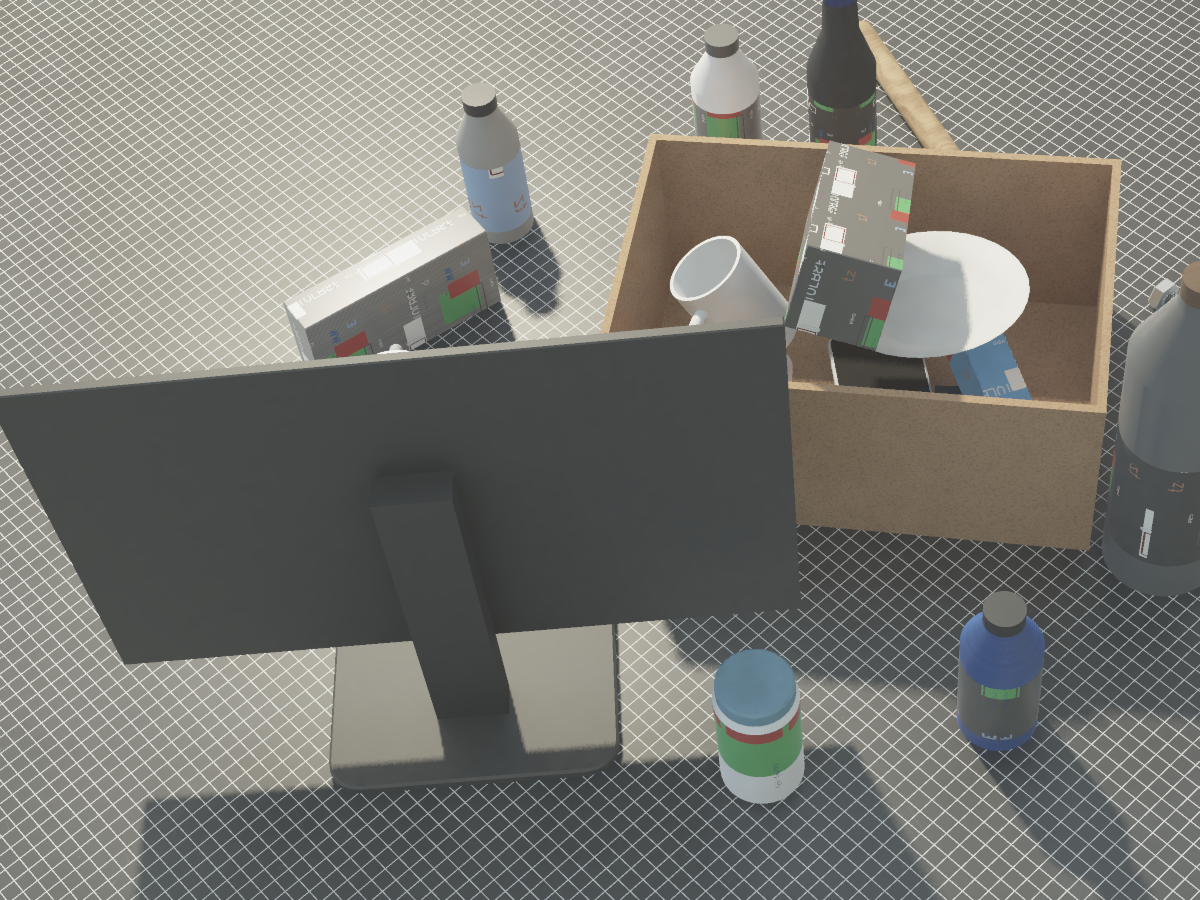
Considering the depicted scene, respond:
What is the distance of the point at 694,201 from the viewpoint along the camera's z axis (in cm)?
180.5

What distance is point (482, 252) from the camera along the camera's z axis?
1840mm

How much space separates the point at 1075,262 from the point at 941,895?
22.36 inches

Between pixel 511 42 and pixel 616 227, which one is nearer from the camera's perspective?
pixel 616 227

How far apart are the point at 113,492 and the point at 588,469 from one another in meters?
0.32

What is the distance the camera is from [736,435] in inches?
55.24

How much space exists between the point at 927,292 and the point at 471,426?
18.69 inches

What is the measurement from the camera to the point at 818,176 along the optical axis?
1754 mm

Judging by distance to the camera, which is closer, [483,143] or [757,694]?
[757,694]

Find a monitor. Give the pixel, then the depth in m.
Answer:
(432, 527), 1.428 m

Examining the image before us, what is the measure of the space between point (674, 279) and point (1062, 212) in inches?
12.66

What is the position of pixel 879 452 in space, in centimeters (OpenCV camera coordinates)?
(21.2, 0.2, 161.6)

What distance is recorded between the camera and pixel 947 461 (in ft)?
5.28

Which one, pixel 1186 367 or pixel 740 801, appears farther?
pixel 740 801

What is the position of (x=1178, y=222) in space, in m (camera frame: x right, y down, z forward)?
(0.507, -0.199, 1.867)

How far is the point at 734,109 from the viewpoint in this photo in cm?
187.2

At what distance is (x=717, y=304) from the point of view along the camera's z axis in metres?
1.68

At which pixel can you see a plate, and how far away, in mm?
(952,295), 1688 mm

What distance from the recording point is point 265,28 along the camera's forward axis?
216.3 centimetres
